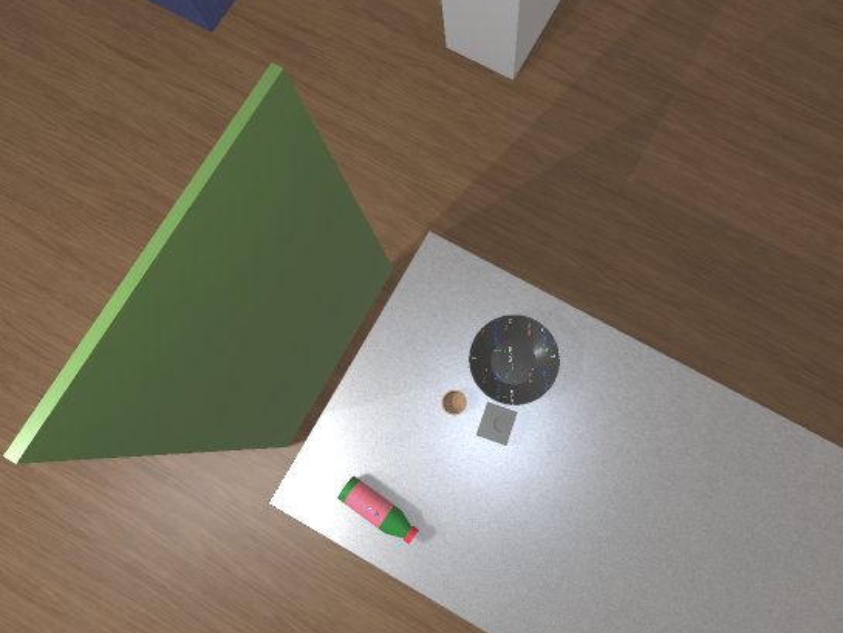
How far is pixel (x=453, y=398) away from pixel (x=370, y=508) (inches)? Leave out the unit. 9.8
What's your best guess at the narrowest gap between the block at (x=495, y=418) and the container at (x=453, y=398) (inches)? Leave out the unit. 1.4
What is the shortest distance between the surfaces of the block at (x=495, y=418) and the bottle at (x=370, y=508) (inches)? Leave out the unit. 7.5
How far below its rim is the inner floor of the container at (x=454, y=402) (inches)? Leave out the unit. 0.7
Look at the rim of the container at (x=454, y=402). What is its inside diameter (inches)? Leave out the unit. 1.6
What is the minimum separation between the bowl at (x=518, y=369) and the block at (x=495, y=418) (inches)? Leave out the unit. 0.5
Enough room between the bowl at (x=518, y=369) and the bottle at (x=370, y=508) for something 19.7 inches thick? No
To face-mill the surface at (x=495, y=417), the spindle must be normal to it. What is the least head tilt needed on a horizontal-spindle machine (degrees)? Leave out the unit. 84
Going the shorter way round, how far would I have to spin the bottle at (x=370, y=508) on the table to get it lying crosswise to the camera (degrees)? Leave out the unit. 35
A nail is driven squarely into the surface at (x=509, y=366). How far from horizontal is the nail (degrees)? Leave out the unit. 90
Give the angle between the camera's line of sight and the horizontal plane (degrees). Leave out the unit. 78
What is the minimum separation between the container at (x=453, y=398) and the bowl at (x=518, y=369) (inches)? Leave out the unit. 1.4
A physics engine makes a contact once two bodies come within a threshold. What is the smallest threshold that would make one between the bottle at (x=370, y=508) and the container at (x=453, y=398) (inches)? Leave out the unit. 7.5
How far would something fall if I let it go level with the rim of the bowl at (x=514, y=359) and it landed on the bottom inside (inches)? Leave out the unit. 1.6
